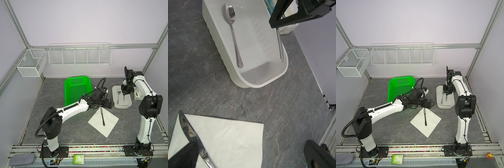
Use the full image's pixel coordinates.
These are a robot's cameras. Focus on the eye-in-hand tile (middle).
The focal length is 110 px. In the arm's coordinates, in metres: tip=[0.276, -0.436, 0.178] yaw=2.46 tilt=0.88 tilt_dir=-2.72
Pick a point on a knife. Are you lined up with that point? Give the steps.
Knife: at (191, 134)
Going straight down, the gripper lands at: (211, 132)
Gap right in the picture ≈ -0.037 m
Gap up in the picture ≈ -0.002 m
Picture right, in the arm's axes = (cos(yaw), sin(yaw)) = (cos(2.46), sin(2.46)) = (-0.777, 0.630)
Picture up, in the arm's axes = (-sin(yaw), cos(yaw)) = (-0.630, -0.777)
Move = gap right × picture right + gap up × picture up = -0.037 × (-0.777, 0.630) + (-0.002) × (-0.630, -0.777) = (0.030, -0.022) m
Target = tip + move = (0.276, -0.436) + (0.030, -0.022) = (0.306, -0.458) m
Length of the move = √(0.030² + (-0.022)²) = 0.037 m
Lined up (within 0.02 m)? 0.037 ≥ 0.02, so no
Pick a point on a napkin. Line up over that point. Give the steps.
Napkin: at (234, 141)
Going straight down, the gripper lands at: (211, 132)
Gap right in the picture ≈ 0.054 m
Gap up in the picture ≈ -0.021 m
Picture right, in the arm's axes = (cos(yaw), sin(yaw)) = (cos(2.46), sin(2.46)) = (-0.777, 0.630)
Picture up, in the arm's axes = (-sin(yaw), cos(yaw)) = (-0.630, -0.777)
Move = gap right × picture right + gap up × picture up = 0.054 × (-0.777, 0.630) + (-0.021) × (-0.630, -0.777) = (-0.029, 0.050) m
Target = tip + move = (0.276, -0.436) + (-0.029, 0.050) = (0.247, -0.386) m
Length of the move = √((-0.029)² + 0.050²) = 0.058 m
Lined up before the move (within 0.02 m)? 0.058 ≥ 0.02, so no
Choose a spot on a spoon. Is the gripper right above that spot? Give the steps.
Spoon: at (233, 34)
Going straight down, the gripper lands at: (211, 132)
Gap right in the picture ≈ 0.037 m
Gap up in the picture ≈ 0.236 m
Picture right, in the arm's axes = (cos(yaw), sin(yaw)) = (cos(2.46), sin(2.46)) = (-0.777, 0.630)
Picture up, in the arm's axes = (-sin(yaw), cos(yaw)) = (-0.630, -0.777)
Move = gap right × picture right + gap up × picture up = 0.037 × (-0.777, 0.630) + 0.236 × (-0.630, -0.777) = (-0.177, -0.160) m
Target = tip + move = (0.276, -0.436) + (-0.177, -0.160) = (0.099, -0.596) m
Length of the move = √((-0.177)² + (-0.160)²) = 0.239 m
Lined up (within 0.02 m)? 0.239 ≥ 0.02, so no
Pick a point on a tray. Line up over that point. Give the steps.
Tray: at (226, 57)
Going straight down, the gripper lands at: (211, 132)
Gap right in the picture ≈ 0.009 m
Gap up in the picture ≈ 0.141 m
Picture right, in the arm's axes = (cos(yaw), sin(yaw)) = (cos(2.46), sin(2.46)) = (-0.777, 0.630)
Picture up, in the arm's axes = (-sin(yaw), cos(yaw)) = (-0.630, -0.777)
Move = gap right × picture right + gap up × picture up = 0.009 × (-0.777, 0.630) + 0.141 × (-0.630, -0.777) = (-0.096, -0.104) m
Target = tip + move = (0.276, -0.436) + (-0.096, -0.104) = (0.180, -0.540) m
Length of the move = √((-0.096)² + (-0.104)²) = 0.142 m
Lined up before the move (within 0.02 m)? 0.142 ≥ 0.02, so no
